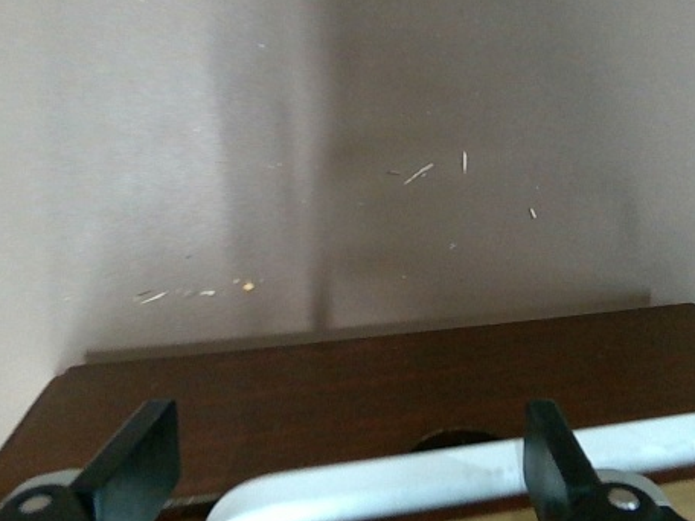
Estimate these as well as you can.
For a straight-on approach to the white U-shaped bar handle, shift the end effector 0.012 m left and 0.022 m down.
